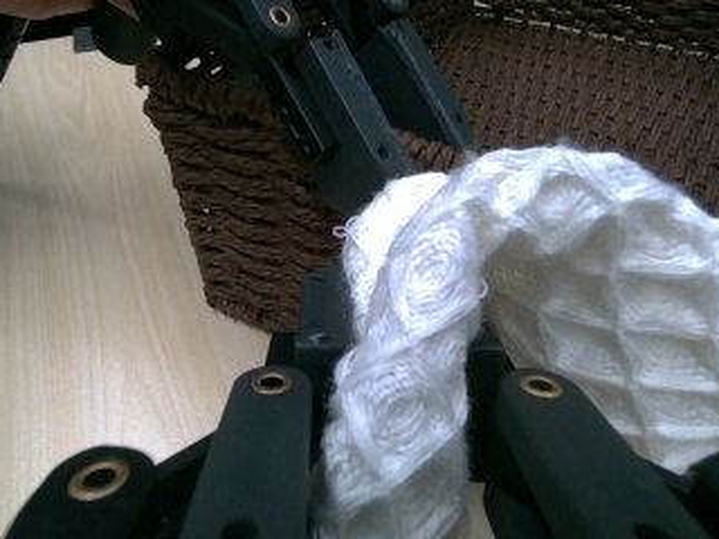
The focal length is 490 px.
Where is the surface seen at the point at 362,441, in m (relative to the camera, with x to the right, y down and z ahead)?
(0.000, 0.023, 0.064)

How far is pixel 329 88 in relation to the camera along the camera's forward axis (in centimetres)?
10.7

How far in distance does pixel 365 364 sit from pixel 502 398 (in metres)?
0.02

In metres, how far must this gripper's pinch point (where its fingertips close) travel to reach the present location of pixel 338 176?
0.03

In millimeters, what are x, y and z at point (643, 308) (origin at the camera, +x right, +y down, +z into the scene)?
(47, 7, 83)

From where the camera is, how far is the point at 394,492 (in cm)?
6.5

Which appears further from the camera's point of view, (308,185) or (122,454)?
(308,185)

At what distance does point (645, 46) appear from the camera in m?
0.42

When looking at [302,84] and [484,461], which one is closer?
[484,461]

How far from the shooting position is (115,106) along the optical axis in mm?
343

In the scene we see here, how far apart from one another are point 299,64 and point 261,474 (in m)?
0.09

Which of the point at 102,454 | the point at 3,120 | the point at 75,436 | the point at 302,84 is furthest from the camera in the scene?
the point at 3,120

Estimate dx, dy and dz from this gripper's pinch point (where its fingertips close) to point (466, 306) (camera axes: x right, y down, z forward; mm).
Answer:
(13, -1, -44)

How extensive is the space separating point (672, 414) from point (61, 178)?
322mm

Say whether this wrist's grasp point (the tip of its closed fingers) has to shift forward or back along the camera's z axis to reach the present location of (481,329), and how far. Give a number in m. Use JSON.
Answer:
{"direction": "back", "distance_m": 0.028}

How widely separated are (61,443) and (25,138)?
0.23 m

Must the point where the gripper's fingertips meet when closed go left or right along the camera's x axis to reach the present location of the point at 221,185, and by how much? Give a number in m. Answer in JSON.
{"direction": "left", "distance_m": 0.050}

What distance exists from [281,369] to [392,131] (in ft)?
0.21

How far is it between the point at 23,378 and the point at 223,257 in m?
0.10

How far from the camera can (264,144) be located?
5.58 inches

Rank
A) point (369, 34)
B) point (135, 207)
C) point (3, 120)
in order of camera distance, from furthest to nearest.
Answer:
point (3, 120)
point (135, 207)
point (369, 34)

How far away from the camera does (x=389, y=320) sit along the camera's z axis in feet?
0.22

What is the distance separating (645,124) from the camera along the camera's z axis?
346mm

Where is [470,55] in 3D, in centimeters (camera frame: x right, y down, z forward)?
(9.0, -17.6, 40.4)

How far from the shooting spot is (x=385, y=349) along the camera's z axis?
0.218 ft

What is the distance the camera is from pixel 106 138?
31.9 cm

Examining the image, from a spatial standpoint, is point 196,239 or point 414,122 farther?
point 196,239
